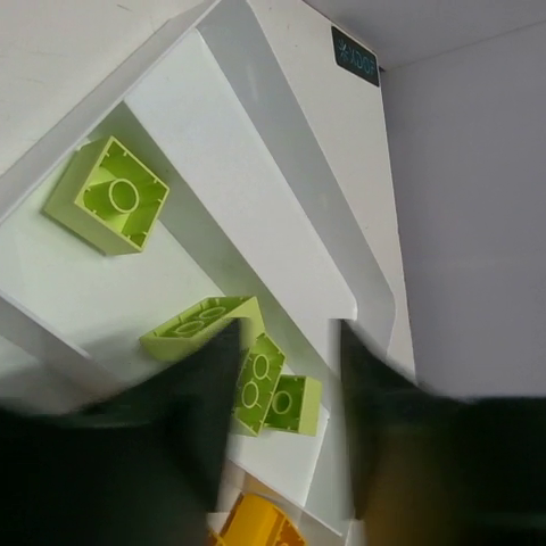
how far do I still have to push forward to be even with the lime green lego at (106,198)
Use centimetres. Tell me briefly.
About 4.3 cm.
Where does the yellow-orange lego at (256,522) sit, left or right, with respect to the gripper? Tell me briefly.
Left for the yellow-orange lego at (256,522).
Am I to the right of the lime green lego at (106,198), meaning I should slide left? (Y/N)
Y
